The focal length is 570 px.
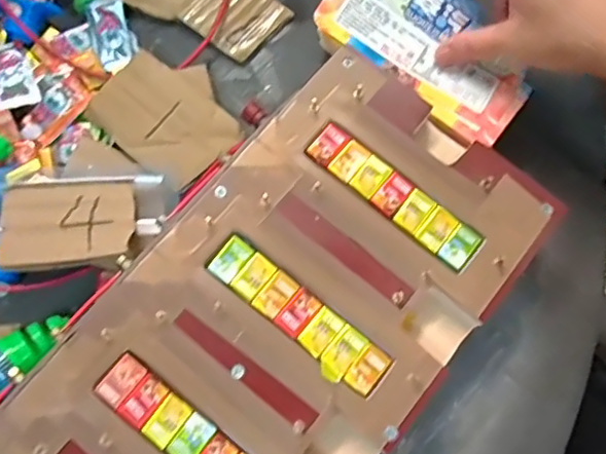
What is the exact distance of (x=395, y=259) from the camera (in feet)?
1.13

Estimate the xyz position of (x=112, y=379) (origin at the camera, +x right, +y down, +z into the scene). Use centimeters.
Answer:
(-10.6, 8.5, 31.9)

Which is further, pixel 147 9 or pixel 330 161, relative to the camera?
pixel 147 9

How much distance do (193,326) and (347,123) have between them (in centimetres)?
15.8

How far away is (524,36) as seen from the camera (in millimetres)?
360

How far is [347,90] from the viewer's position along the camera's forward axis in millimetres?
375

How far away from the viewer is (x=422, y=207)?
35.3cm

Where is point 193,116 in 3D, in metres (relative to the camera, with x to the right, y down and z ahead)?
(-0.077, -0.079, 0.408)

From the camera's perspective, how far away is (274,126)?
365 millimetres

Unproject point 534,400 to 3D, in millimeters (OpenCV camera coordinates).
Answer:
(158, 118, 390)

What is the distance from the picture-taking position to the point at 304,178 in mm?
355

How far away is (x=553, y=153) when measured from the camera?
442mm

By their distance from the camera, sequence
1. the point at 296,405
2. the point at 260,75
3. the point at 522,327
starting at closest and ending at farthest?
1. the point at 296,405
2. the point at 522,327
3. the point at 260,75

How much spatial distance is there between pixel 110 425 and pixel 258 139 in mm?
188

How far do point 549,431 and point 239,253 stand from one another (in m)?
0.24

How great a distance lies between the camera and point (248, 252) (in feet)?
1.12

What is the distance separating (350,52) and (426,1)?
75 mm

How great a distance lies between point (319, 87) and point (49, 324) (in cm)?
23.0

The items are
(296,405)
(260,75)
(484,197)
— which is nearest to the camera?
(296,405)

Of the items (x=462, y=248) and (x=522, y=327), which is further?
(x=522, y=327)

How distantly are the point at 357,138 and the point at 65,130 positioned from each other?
8.29 inches

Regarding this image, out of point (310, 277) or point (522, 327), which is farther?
point (522, 327)

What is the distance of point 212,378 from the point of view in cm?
32.2
